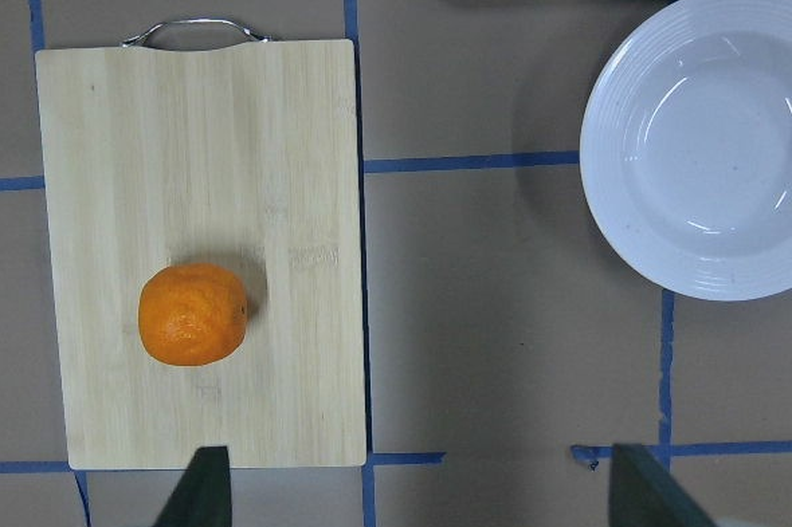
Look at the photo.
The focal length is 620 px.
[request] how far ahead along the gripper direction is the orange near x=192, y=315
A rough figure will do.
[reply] 26 cm.
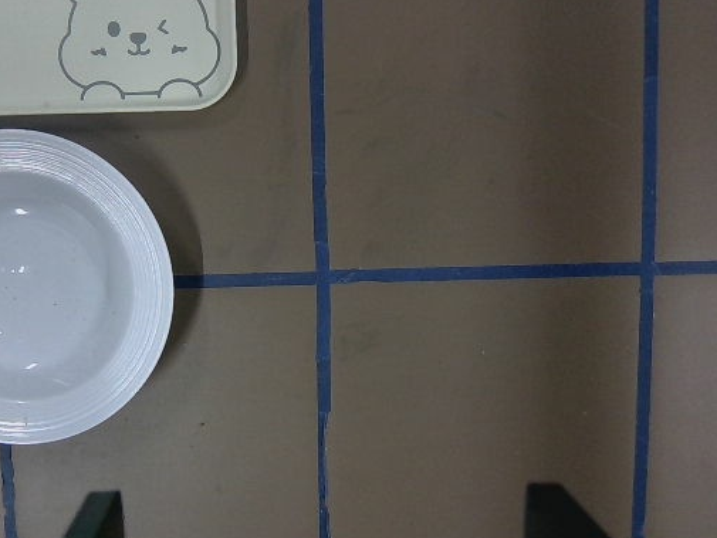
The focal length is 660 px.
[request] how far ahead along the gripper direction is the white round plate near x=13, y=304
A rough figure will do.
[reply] 33 cm.
